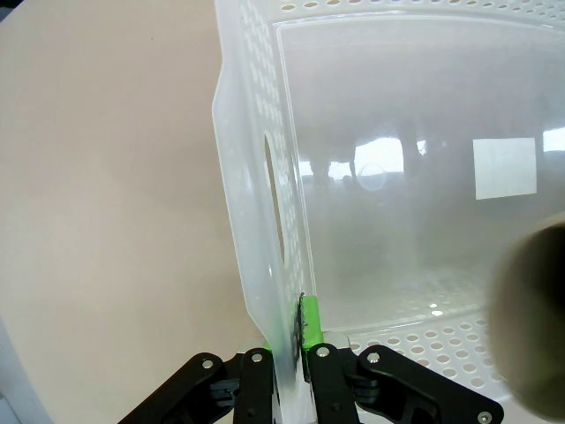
When you look at this photo, can you tell me which of the two, point (429,316) or point (525,128), is positioned farther away from the camera that took it?
point (429,316)
When you look at this photo, can you tell me which of the two, point (395,71) or point (157,121), is positioned farther away from the camera that took it?
point (157,121)
When you look at this photo, can you tell me which of the two, point (392,76) or point (150,260), is positioned farther away from the camera that took it?
point (150,260)
Tell me the distance from the viewpoint to point (90,40). I need it in inches. Leave out the unit.
7.9
What's the spatial distance between point (429,316) and point (392,76)? I need it in inches. Leave out the unit.
6.1
